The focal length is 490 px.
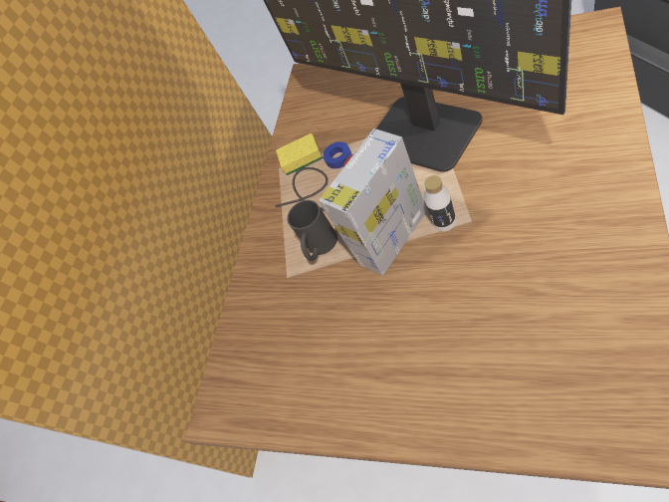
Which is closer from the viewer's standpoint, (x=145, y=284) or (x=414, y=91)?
(x=414, y=91)

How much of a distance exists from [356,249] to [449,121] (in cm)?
38.7

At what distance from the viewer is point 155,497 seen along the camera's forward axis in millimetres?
1538

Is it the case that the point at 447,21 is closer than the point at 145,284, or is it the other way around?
the point at 447,21

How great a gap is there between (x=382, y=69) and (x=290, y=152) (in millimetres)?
293

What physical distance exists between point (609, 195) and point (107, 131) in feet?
3.212

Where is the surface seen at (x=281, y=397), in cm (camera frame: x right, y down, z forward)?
(-9.2, 25.7, 86.4)

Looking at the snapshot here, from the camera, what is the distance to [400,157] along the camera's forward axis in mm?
802

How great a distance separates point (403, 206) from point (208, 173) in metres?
0.658

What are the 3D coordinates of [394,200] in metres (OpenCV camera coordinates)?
(0.105, -0.088, 0.840)

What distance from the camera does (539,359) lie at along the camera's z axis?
73.9 cm

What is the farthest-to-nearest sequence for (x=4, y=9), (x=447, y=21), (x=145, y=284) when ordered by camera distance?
(x=145, y=284) > (x=4, y=9) > (x=447, y=21)

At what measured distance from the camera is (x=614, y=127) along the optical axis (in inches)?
35.36

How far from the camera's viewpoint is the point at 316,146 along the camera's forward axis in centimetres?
110.5

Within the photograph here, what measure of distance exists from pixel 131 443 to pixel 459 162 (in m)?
0.896

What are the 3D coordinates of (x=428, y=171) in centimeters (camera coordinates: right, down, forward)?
(19.6, -16.5, 99.9)

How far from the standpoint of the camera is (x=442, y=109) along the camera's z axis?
106.2cm

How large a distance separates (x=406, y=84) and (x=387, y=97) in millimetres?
219

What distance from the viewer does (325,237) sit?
95.1 cm

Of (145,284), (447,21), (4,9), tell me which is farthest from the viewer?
(145,284)

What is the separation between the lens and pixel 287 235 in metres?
1.046

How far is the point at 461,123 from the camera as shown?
40.24 inches
